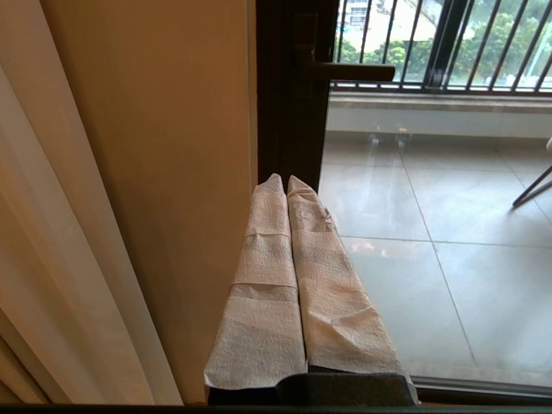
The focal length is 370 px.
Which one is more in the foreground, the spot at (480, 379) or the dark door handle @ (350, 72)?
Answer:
the dark door handle @ (350, 72)
